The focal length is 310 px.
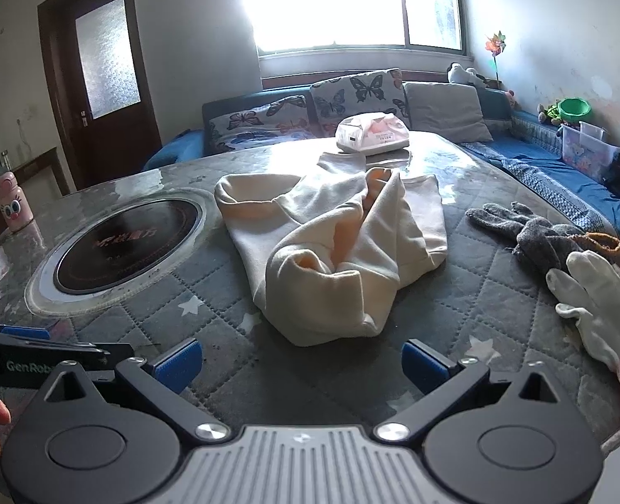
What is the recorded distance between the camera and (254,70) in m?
1.88

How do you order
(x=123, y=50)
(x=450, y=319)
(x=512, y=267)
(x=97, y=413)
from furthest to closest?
(x=123, y=50) > (x=512, y=267) > (x=450, y=319) > (x=97, y=413)

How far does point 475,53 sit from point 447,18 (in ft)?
1.52

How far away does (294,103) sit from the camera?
6.003 feet

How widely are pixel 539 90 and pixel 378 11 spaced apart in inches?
62.28

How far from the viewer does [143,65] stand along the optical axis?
6.027ft

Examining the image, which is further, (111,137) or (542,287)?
(111,137)

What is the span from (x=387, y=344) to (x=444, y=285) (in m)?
0.10

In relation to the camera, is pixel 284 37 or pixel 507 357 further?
pixel 284 37

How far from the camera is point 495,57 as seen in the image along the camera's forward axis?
219.7 centimetres

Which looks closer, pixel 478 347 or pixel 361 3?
pixel 478 347

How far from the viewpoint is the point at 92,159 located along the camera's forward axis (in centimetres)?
212.9

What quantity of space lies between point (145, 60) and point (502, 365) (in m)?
2.61

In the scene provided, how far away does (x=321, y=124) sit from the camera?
1876 millimetres

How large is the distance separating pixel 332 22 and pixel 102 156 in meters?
2.35

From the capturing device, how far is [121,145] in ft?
7.15

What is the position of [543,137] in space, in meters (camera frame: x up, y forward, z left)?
(0.947, 1.847, -1.889)

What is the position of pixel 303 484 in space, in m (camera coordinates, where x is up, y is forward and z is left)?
(-0.039, 0.042, 0.001)

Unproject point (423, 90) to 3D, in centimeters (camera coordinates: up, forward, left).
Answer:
(115.0, 187.4, -80.4)

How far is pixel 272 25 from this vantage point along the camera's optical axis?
2.19m

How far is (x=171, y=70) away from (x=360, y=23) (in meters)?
1.69

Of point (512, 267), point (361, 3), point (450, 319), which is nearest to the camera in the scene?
point (450, 319)

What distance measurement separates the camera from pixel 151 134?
85.99 inches
